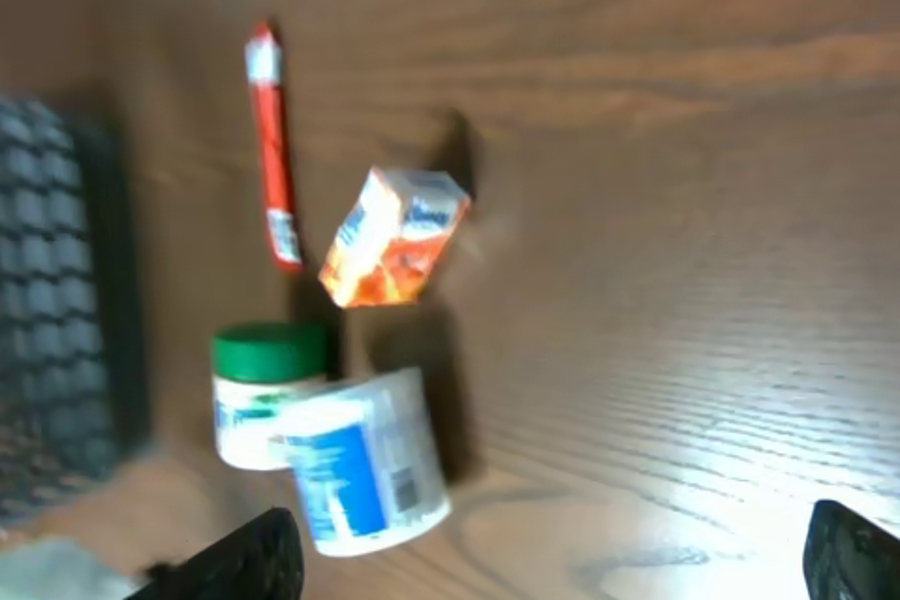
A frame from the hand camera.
Determine the physical width of the small orange packet. Reply in plain English. To fit around the small orange packet, the fingers should spread 5.2 cm.
How about the white round container located at (357, 444), does it exceed 5 cm across? Yes
Okay, the small orange packet versus the jar located at (267, 354): which one's closer to the camera? Reply in plain English. Comparing the small orange packet and the jar located at (267, 354), the smaller distance from the camera belongs to the small orange packet.
